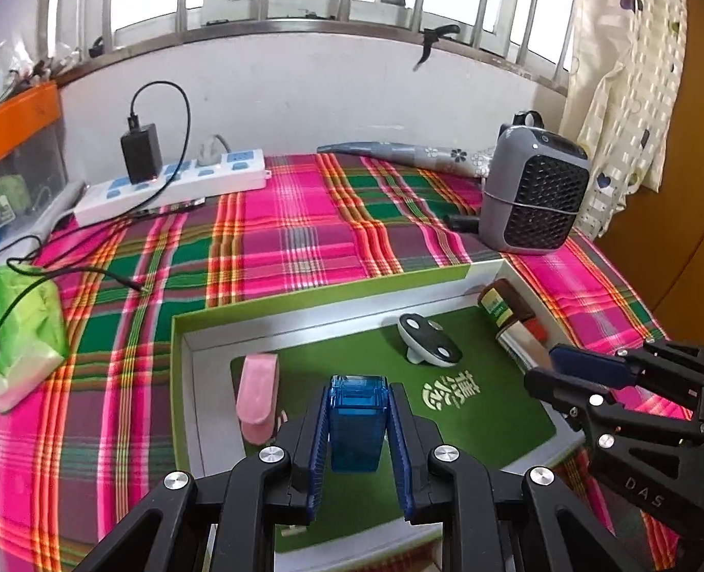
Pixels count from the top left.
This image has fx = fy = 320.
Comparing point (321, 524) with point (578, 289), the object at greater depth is point (578, 289).
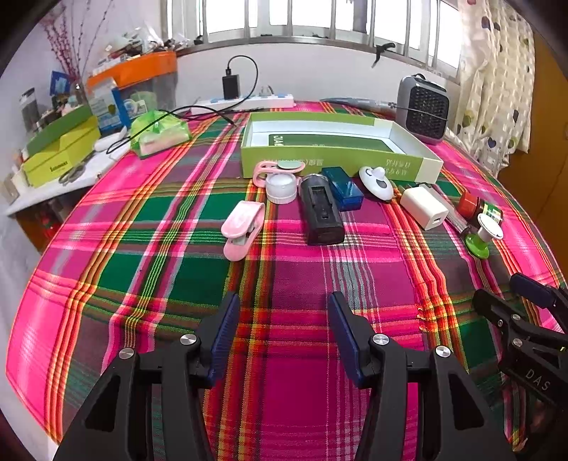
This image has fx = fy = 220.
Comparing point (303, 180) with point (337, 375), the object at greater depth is point (303, 180).
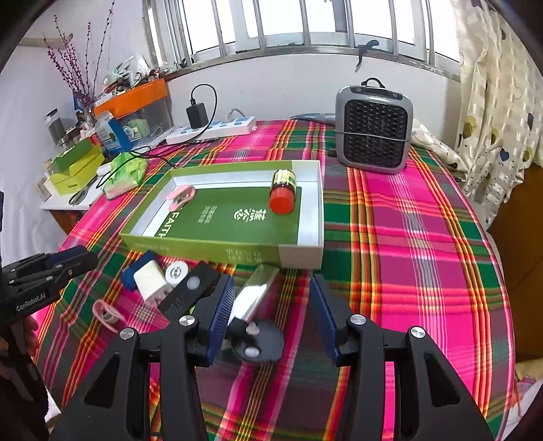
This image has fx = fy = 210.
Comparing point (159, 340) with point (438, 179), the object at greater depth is point (438, 179).
